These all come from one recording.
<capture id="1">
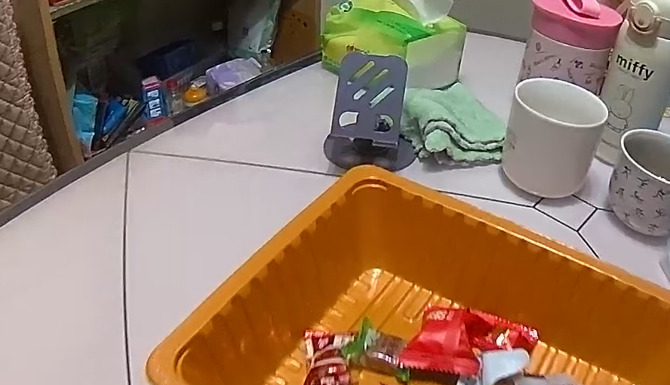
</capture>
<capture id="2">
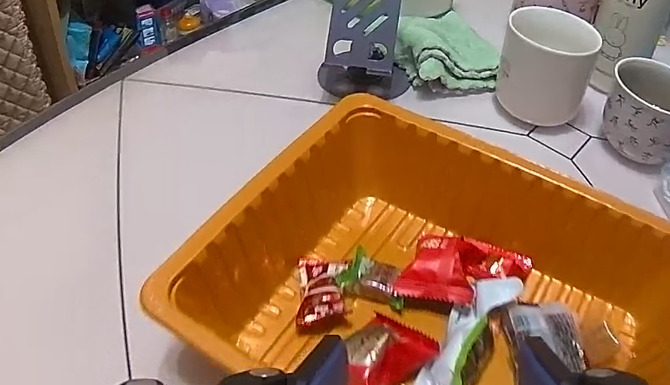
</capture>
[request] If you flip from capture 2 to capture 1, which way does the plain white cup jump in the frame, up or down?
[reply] Down
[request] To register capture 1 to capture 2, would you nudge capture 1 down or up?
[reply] Up
